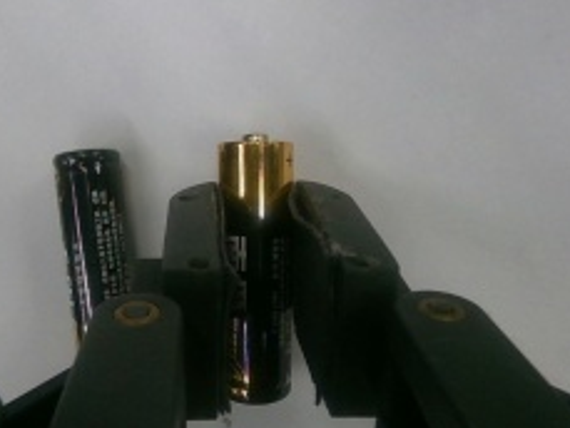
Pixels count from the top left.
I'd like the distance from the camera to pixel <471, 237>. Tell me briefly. Along the camera's viewing axis, pixel <471, 237> is 114 mm out.
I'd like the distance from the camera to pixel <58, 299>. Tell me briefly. Along the camera's viewing axis, pixel <58, 299> is 121 mm out.
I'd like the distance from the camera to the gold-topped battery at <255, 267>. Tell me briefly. Along the camera's viewing axis, the gold-topped battery at <255, 267> is 95 mm out.
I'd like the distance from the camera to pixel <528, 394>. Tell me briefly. Along the camera's viewing axis, pixel <528, 394> is 61 mm out.
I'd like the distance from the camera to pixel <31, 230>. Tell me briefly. Along the camera's viewing axis, pixel <31, 230> is 120 mm out.
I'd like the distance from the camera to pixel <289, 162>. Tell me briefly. Along the camera's viewing axis, pixel <289, 162> is 106 mm out.
